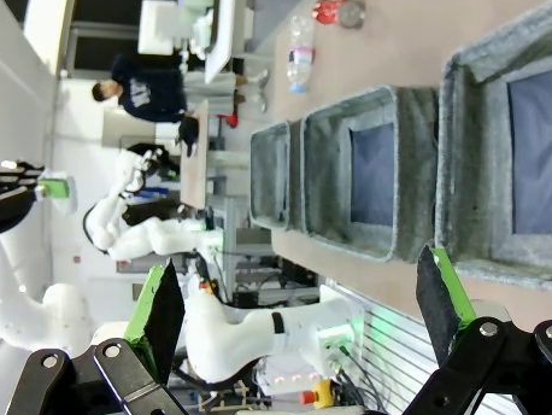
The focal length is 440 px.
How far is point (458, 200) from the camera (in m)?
0.427
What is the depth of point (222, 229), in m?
2.350
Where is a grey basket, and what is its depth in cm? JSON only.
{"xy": [405, 107], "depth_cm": 51.5}
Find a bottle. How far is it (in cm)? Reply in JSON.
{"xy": [301, 44], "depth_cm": 94.5}
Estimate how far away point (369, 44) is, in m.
0.723
